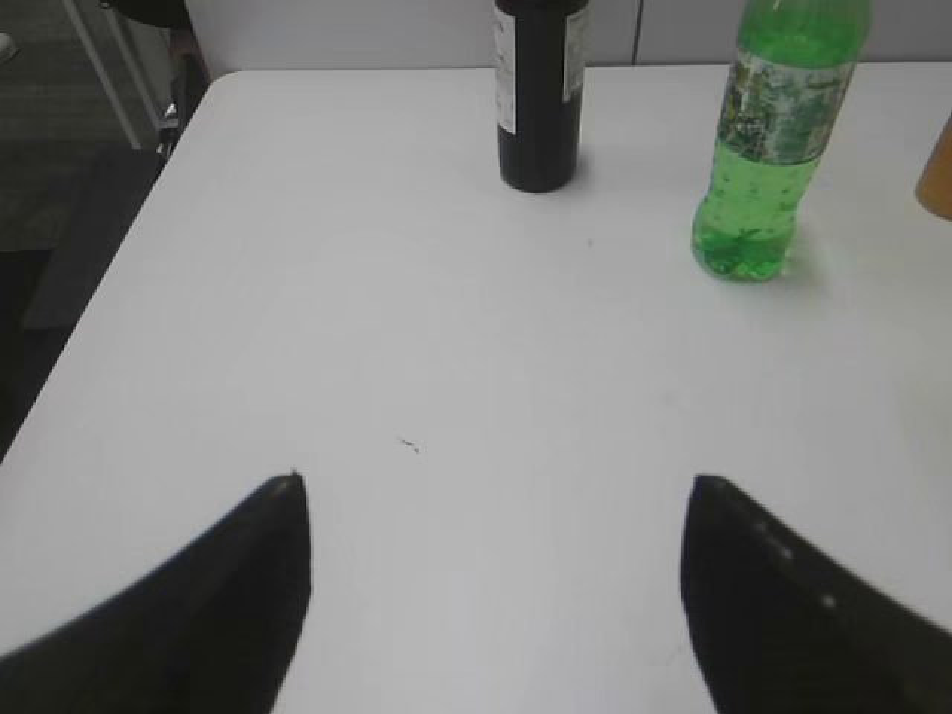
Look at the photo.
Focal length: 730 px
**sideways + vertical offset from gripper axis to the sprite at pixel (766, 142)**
Move 5.7in to the right and 1.3in up.

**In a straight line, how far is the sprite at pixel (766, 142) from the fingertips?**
About 12.8in straight-line.

